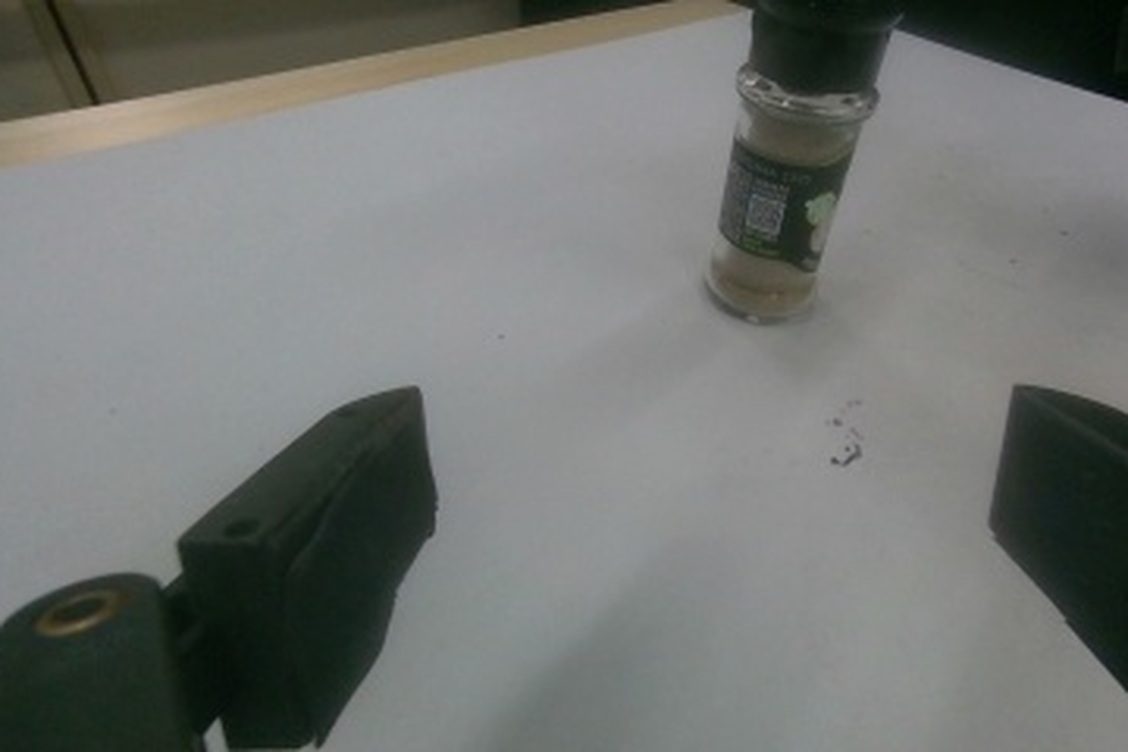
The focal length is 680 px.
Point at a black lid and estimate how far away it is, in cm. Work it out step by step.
Location: (819, 39)
Edges: (753, 47), (885, 47)
Apparent span = 885 - 753 = 132 px
Actual span ≈ 3.6 cm
Distance = focal length × actual span / apparent span = 680 × 3.6 / 132 = 18.5 cm
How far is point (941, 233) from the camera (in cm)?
30.5
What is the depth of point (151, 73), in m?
1.20
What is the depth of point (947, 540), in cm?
18.3
